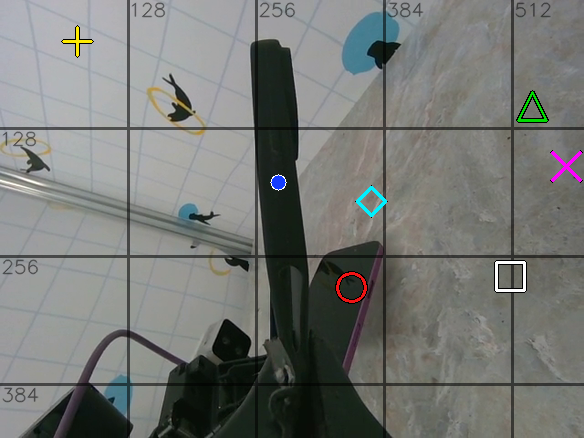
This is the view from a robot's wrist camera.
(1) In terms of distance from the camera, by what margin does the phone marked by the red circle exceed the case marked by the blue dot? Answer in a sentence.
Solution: The depth offset of the phone marked by the red circle relative to the case marked by the blue dot is 9.2 inches.
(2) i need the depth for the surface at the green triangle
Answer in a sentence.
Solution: Seen from the camera, the surface at the green triangle lies at a depth of 9.2 inches.
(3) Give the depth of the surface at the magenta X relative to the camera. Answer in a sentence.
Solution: In this image, the depth of the surface at the magenta X is roughly 7.9 inches.
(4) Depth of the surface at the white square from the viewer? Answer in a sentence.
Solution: Measured from the camera, the surface at the white square is 8.3 inches away.
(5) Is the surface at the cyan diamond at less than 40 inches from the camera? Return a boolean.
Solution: True
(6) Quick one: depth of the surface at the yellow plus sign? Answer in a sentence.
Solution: The estimated depth of the surface at the yellow plus sign from the camera is 19.4 inches.
